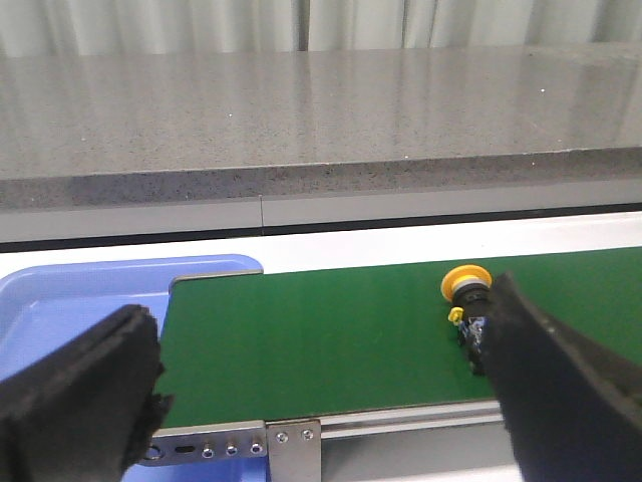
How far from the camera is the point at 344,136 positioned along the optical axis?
62.5cm

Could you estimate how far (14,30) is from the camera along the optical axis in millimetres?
959

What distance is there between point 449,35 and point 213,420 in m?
0.97

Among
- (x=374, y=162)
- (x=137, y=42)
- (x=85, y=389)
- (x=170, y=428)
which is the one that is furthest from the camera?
(x=137, y=42)

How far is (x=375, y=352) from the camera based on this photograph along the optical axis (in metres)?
0.35

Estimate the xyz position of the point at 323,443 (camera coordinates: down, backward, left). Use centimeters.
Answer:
(15.0, -33.6, -0.1)

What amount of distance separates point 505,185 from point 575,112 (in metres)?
0.22

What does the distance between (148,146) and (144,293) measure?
0.633ft

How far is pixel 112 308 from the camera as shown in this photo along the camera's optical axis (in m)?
0.49

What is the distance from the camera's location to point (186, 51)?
99.9cm

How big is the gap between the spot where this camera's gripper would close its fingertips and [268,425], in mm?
216

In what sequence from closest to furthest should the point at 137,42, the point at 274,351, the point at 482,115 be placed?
the point at 274,351 → the point at 482,115 → the point at 137,42

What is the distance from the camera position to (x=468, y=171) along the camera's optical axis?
579 mm

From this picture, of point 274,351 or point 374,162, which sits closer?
point 274,351

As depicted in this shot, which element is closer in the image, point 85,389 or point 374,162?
point 85,389

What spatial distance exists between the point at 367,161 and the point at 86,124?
0.39m

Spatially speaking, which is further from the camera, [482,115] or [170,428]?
[482,115]

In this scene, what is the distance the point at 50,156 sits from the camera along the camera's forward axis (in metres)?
0.58

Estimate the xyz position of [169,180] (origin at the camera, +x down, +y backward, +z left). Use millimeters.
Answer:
(-45, -551, 170)

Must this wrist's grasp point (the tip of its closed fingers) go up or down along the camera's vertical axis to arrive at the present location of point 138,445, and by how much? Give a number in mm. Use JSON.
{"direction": "down", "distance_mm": 36}

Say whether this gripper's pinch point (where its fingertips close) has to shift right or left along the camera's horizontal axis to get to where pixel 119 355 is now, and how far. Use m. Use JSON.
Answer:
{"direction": "left", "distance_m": 0.037}

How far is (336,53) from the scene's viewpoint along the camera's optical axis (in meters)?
1.00

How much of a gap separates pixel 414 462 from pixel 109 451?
1.024ft

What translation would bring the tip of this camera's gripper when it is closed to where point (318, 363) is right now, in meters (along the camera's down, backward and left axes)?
(0.066, -0.229, 0.002)

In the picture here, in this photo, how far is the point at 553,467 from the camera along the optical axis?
87mm

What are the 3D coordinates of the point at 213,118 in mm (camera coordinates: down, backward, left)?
(-140, -682, 149)

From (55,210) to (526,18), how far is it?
37.77 inches
